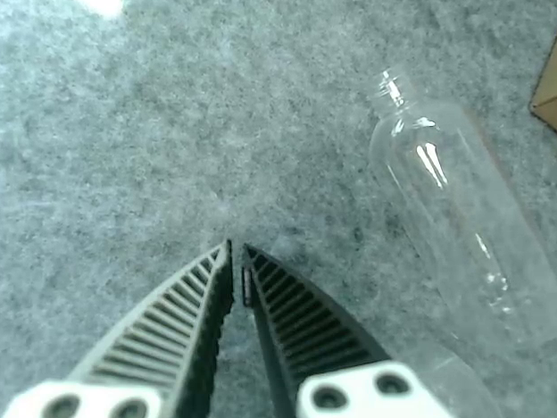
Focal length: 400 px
Prompt: Check: the topless bottle at [454, 225] nearer than 4 inches to camera?
Response: No

Prompt: Please give distance of the point at [269, 248] from the topless bottle at [454, 225]. (in inches) Answer in a sentence.
Response: That's roughly 3.1 inches.

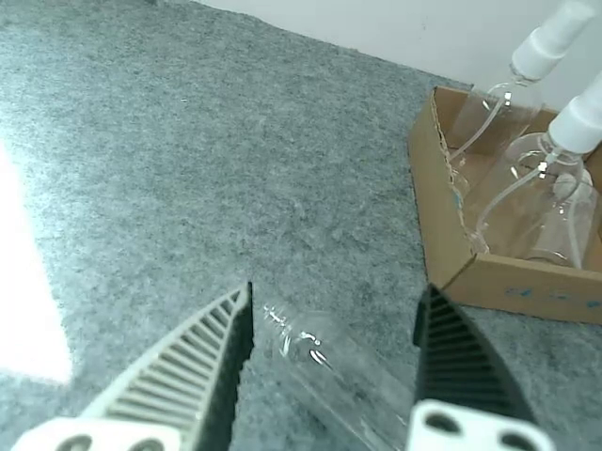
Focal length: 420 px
Prompt: Check: the point at [5, 428] nearer than 20 inches to camera?
Response: Yes

Prompt: Please give distance of the point at [585, 314] from the point at [480, 402]. (in inches) Answer in a sentence.
Response: That's roughly 10.5 inches.

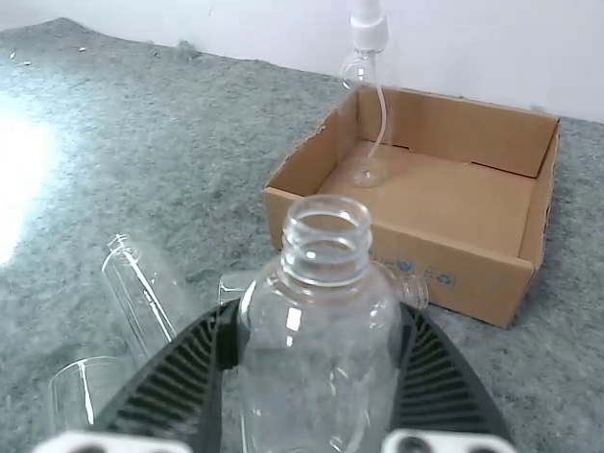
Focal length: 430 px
Prompt: Check: the point at [493, 41] nearer than 26 inches to camera?
Response: Yes

Prompt: Please give distance of the point at [594, 237] from the held bottle at [320, 350]. (in inches) Answer in a sentence.
Response: That's roughly 11.1 inches.

